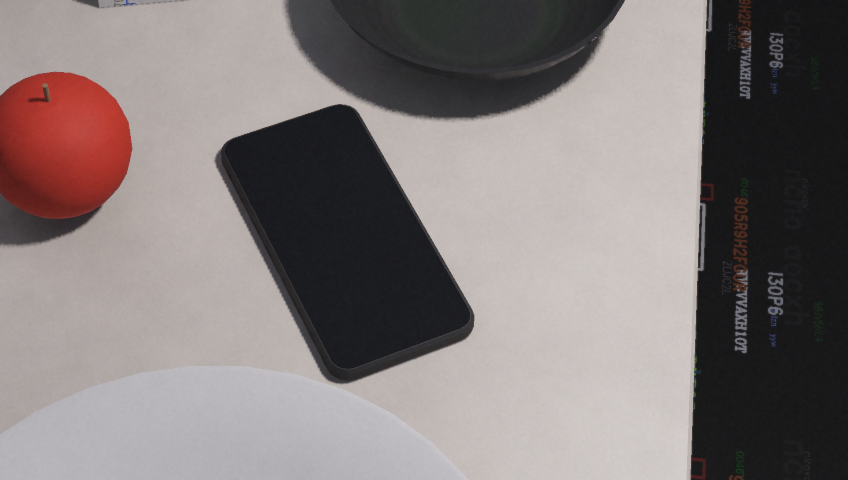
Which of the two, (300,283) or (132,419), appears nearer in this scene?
(132,419)

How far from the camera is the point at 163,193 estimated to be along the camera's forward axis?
0.915m

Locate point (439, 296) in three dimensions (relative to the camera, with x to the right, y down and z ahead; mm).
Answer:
(7, 26, 872)

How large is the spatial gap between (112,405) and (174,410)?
2.7 centimetres

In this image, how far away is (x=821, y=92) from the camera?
191.0cm

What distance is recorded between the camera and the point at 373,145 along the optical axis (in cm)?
92.5

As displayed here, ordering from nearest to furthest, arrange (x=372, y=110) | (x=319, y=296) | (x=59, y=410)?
(x=59, y=410) → (x=319, y=296) → (x=372, y=110)

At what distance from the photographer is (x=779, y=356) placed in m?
1.716

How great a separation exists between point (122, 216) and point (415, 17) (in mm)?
191

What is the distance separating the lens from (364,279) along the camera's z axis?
2.875 ft

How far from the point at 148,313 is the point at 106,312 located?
1.9cm

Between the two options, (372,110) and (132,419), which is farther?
(372,110)

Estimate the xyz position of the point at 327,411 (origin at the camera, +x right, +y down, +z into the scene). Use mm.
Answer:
(-42, 74, 817)

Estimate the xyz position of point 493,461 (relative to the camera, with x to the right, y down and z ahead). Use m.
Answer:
(0.030, 0.097, 0.829)

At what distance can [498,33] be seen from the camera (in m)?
0.978

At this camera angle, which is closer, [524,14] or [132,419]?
[132,419]

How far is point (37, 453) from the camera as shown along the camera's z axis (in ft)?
2.635

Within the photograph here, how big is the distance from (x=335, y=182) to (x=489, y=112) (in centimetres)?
9.3

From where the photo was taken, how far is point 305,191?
907mm

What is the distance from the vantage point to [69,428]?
0.810m

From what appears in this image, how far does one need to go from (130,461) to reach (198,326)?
82 millimetres

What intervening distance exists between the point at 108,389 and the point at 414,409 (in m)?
0.135

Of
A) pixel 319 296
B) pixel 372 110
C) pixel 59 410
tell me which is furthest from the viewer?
pixel 372 110
